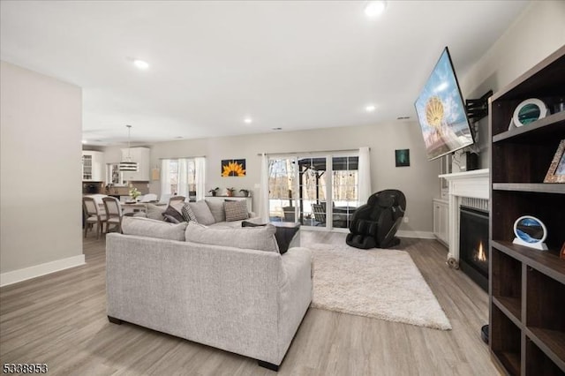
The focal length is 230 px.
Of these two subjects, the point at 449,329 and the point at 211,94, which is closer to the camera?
the point at 449,329

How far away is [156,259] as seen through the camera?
1.71m

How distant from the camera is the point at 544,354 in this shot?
1.16 meters

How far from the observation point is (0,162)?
2.64 meters

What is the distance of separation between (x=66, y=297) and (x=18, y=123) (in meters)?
2.18

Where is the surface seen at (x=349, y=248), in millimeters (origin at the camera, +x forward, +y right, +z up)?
(4152, 1205, -1093)

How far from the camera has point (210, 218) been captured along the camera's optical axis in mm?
4371

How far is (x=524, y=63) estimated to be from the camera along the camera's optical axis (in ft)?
6.41

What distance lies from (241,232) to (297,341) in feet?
3.05

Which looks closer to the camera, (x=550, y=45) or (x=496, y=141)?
(x=496, y=141)

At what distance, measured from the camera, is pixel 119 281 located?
1.85 meters

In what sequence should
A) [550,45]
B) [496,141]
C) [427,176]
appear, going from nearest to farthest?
[496,141] < [550,45] < [427,176]

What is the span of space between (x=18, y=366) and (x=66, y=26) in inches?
105

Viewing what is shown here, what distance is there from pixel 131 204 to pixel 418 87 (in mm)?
6004

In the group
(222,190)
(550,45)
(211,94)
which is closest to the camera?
(550,45)

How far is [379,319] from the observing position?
199 cm

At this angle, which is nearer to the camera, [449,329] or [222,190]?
[449,329]

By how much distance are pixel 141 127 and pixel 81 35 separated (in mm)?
3766

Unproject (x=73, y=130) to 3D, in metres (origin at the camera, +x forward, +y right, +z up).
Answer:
(3.30, -3.00, 0.83)

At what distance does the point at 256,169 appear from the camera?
21.1 feet

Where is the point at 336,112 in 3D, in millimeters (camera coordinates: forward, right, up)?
(4496, 1063, 1478)

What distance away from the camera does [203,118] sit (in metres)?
4.86

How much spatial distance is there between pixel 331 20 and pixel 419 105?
1880mm
